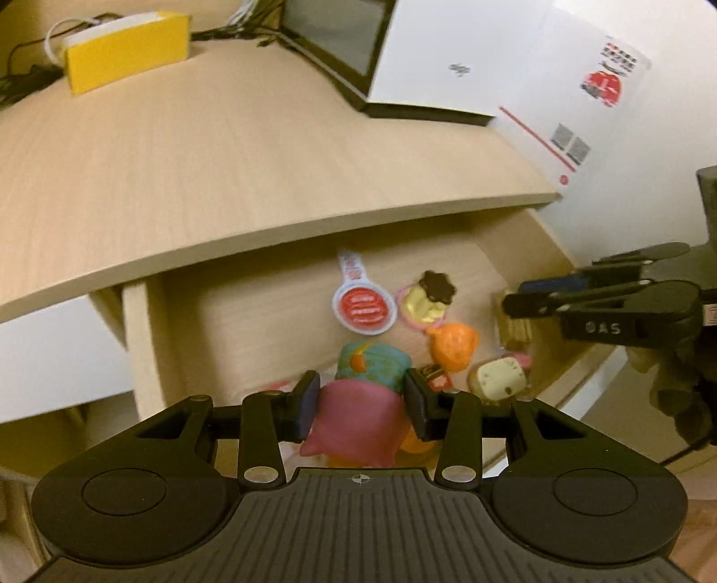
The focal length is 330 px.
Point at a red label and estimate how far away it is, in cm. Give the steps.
Location: (362, 306)
Edges: (339, 303), (388, 312)
Size in pixels = √((388 - 339)² + (312 - 303)²) = 50 px
Real size ≈ 4.7 cm
Depth = focal length · real size / size in pixels = 330 · 4.7 / 50 = 31.0 cm
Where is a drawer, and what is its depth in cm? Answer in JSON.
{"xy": [225, 328], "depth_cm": 27.5}
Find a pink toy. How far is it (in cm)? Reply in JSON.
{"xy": [362, 422], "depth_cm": 11.9}
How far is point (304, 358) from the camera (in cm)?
28.4
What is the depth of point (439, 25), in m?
0.23
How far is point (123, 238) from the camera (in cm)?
16.4
